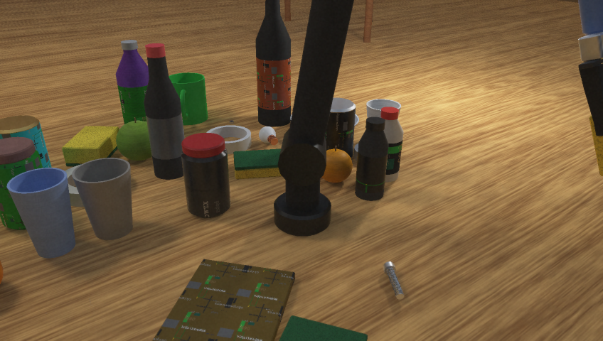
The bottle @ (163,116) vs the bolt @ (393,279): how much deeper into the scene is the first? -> roughly 195mm
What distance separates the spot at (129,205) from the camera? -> roughly 679mm
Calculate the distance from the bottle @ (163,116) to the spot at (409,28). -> roughly 1594mm
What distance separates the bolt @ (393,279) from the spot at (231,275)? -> roughly 205mm
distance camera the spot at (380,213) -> roughly 752mm
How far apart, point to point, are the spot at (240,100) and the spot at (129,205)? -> roughly 598mm
